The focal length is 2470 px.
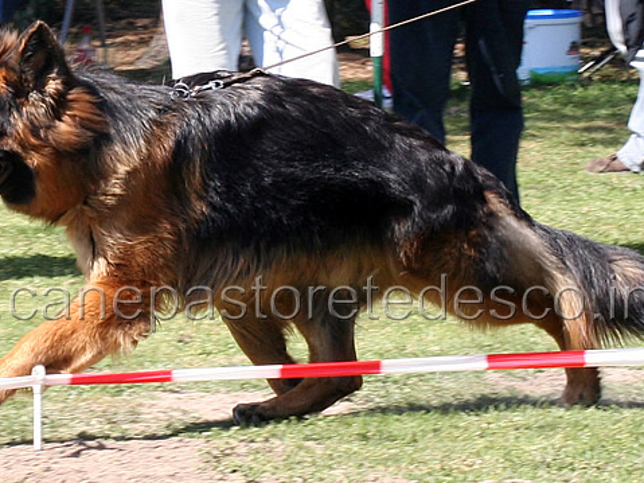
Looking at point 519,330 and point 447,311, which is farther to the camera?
point 519,330

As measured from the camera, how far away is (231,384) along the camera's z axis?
1018cm

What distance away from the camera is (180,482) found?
7.44 metres

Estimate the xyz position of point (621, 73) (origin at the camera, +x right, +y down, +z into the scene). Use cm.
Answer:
(301, -169, 2484)

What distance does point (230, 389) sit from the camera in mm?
9989

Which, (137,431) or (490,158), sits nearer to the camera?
(137,431)

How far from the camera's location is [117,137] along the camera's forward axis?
8.41 m

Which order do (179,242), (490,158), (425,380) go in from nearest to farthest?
(179,242)
(425,380)
(490,158)

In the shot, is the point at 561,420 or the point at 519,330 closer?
the point at 561,420

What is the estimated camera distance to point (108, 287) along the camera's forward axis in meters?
8.31

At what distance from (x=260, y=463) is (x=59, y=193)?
49.0 inches

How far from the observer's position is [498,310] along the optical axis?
8989mm

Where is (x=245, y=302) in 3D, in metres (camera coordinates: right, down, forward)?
(-0.28, 0.22, 9.09)

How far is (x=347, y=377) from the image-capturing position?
9.33m

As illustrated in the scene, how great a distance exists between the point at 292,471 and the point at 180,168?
4.44ft

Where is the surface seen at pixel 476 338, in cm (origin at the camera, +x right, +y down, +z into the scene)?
(69, 43, 1099)

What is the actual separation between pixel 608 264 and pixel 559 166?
852 cm

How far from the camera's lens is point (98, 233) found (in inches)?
331

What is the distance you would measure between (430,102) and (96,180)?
3.55m

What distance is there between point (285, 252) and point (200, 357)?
1.87m

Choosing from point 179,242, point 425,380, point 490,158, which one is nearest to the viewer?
point 179,242

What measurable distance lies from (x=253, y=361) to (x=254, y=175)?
117 centimetres

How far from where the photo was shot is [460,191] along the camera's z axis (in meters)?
8.75
